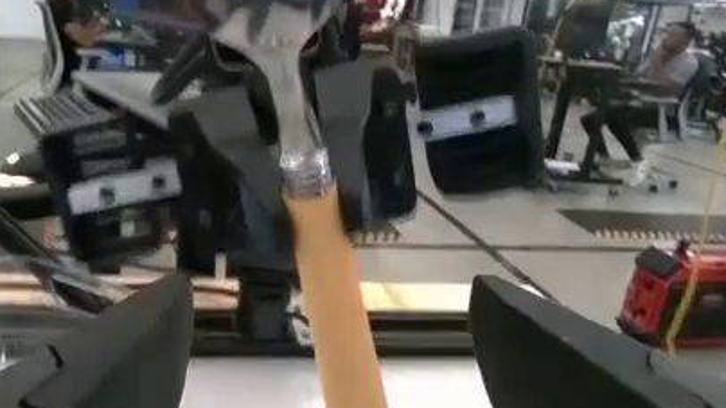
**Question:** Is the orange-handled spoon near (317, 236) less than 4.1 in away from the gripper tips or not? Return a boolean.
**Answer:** true

